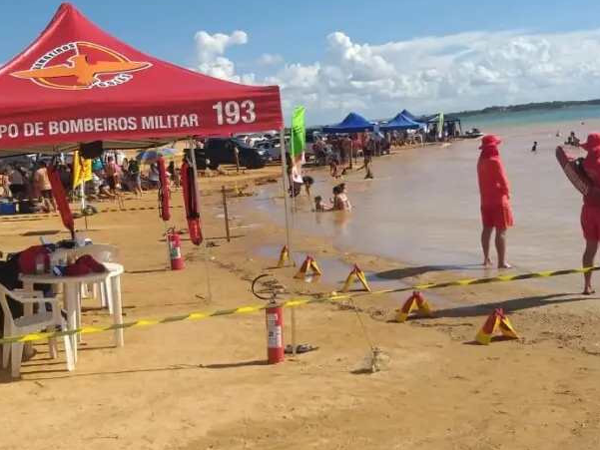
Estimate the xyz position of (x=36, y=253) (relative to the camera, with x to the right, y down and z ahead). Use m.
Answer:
(-2.49, 0.27, 7.03)

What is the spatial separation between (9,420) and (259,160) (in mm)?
35499

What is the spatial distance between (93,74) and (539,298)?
5588mm

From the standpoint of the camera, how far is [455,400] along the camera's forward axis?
5507 mm

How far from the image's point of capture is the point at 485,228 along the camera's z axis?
1059cm

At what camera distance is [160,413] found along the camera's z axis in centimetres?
550

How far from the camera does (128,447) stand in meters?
4.93

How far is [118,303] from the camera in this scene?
7577 millimetres

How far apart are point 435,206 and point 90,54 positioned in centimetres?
1361

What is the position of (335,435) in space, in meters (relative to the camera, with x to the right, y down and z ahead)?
(0.24, 1.38, 4.95)

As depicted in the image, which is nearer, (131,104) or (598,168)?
(131,104)

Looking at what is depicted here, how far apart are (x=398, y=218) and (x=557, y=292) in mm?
8681

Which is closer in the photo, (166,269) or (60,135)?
(60,135)

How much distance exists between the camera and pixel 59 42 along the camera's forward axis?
23.0ft

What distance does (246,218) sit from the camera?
1993 cm

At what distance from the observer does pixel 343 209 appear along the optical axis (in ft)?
64.5

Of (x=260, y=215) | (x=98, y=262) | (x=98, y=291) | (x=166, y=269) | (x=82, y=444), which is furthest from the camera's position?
(x=260, y=215)

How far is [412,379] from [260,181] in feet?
87.2

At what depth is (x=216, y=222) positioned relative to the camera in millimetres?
19676

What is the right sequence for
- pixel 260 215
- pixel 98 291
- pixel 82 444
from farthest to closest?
pixel 260 215
pixel 98 291
pixel 82 444

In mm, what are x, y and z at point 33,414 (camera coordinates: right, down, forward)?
(-1982, 1406, 5599)

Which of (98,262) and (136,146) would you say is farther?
(136,146)

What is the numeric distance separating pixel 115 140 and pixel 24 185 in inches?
695
